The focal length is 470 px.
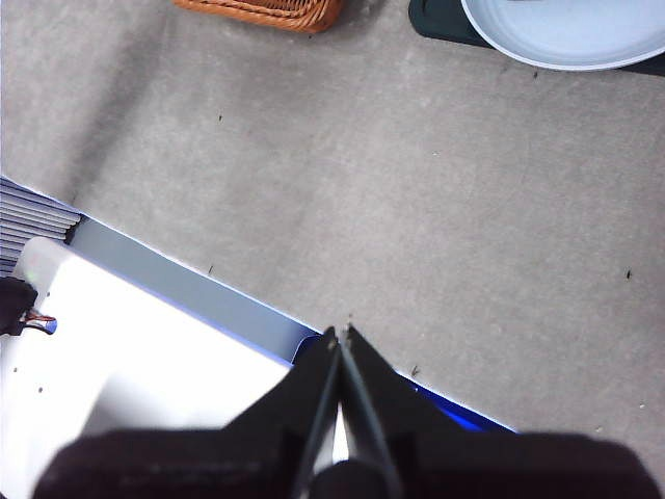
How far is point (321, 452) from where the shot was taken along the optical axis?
3.74 inches

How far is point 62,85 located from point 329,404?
654 mm

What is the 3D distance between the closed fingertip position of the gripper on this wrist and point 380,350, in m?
0.258

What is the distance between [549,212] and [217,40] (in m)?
0.383

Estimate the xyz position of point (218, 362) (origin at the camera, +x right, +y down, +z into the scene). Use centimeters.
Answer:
(-11.5, 10.7, 44.0)

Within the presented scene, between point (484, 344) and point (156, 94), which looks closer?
point (484, 344)

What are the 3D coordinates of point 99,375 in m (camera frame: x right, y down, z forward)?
(-0.252, 0.133, 0.491)

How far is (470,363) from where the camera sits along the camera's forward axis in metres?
0.346

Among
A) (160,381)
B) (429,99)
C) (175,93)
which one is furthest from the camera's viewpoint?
(175,93)

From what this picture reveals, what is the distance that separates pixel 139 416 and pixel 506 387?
0.343 m

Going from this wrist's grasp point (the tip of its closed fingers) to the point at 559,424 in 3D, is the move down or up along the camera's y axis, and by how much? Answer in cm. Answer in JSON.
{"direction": "down", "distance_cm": 8.9}

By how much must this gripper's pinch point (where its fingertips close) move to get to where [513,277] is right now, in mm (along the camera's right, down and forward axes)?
(126, -8, 222)

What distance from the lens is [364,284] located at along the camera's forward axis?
15.35 inches

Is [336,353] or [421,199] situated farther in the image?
[421,199]

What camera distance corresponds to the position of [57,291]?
54.3 centimetres

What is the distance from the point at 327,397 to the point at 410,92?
14.00 inches

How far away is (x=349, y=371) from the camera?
107 mm

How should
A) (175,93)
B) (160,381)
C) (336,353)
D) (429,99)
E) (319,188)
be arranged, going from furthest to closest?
1. (175,93)
2. (160,381)
3. (319,188)
4. (429,99)
5. (336,353)

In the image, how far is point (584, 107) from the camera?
348 mm

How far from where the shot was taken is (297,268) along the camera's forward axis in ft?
1.368

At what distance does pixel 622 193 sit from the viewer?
32.7 cm

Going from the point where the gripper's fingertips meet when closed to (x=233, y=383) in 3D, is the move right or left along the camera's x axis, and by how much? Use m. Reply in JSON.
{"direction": "left", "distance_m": 0.099}

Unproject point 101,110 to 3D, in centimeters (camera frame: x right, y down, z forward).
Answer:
(-28.4, -16.3, 55.9)

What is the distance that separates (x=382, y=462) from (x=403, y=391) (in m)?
0.018

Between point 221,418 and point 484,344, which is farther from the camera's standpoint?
point 221,418

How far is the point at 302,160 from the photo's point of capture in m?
0.437

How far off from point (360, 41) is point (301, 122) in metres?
0.091
